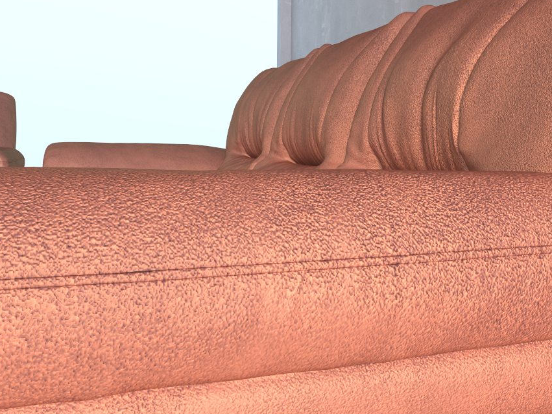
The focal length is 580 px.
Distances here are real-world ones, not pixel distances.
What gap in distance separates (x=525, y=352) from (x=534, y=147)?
12.8 inches

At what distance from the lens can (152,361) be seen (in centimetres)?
35

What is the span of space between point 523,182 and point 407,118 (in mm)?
569

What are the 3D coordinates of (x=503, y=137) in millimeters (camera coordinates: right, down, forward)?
(302, -93, 762)

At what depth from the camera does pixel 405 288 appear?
0.39 meters

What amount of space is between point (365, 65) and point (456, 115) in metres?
0.46

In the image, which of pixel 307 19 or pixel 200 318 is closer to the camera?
pixel 200 318

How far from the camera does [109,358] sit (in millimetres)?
343

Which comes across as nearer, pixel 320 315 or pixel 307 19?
pixel 320 315

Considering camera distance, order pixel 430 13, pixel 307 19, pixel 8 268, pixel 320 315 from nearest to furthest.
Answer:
pixel 8 268
pixel 320 315
pixel 430 13
pixel 307 19

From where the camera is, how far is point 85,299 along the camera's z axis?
1.08ft

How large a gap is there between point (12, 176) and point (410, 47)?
87 cm

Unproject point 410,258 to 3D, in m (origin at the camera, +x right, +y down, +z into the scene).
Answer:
(0.09, 0.04, 0.39)

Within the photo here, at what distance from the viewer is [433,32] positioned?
1.03 m

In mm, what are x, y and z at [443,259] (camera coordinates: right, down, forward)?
(117, 36, 401)

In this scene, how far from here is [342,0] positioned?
375 cm

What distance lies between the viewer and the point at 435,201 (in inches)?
16.6

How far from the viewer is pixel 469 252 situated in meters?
0.41

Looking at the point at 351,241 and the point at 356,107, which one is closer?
the point at 351,241

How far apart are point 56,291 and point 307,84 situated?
128cm

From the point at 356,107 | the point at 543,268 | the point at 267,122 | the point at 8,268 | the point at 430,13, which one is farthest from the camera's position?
the point at 267,122

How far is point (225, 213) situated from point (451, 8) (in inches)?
34.4

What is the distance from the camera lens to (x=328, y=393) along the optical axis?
1.36 ft
